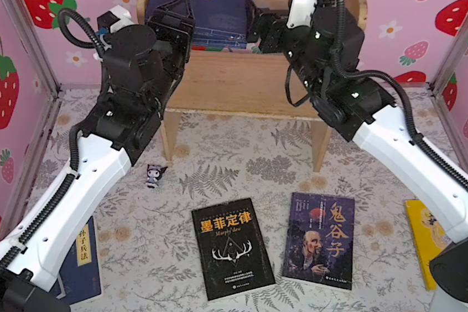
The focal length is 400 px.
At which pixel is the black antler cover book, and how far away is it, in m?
(234, 259), 0.884 m
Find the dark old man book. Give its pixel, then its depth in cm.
(320, 240), 91.2 cm
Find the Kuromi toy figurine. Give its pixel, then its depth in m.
(154, 172), 1.011 m
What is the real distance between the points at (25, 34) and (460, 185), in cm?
106.9
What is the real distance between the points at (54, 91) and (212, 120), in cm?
51.5
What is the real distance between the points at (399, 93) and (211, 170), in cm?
58.2
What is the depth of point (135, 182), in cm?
102.9
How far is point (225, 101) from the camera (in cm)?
91.9
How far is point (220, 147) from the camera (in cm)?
109.8
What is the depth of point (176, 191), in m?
1.012
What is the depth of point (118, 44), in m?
0.508
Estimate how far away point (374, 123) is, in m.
0.525
